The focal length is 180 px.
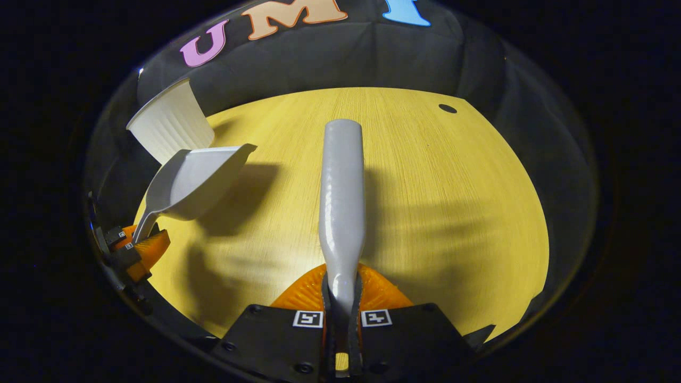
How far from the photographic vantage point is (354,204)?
0.11m

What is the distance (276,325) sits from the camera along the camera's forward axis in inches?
2.27

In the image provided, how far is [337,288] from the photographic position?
3.92 inches

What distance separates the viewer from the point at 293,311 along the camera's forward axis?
69mm

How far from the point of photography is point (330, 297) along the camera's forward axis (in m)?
0.10

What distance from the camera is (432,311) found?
0.204 feet

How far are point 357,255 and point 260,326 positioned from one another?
74mm

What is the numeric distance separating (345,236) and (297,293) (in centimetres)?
5.1

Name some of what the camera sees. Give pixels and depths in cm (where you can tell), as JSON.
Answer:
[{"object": "small grey plastic broom", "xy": [342, 197], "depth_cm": 11.2}, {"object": "round yellow wood-grain desktop", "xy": [425, 185]}]

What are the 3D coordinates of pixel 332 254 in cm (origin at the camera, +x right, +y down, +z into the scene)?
(-0.3, 3.2, 10.4)

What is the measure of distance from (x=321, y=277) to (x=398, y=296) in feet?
0.18

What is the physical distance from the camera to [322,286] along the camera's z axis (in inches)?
4.00

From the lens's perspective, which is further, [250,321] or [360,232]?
[360,232]

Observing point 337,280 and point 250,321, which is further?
point 337,280

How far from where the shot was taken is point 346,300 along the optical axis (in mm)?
96

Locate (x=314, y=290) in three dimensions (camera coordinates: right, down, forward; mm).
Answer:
(-14, 58, 98)

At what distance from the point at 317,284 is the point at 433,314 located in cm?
7.4
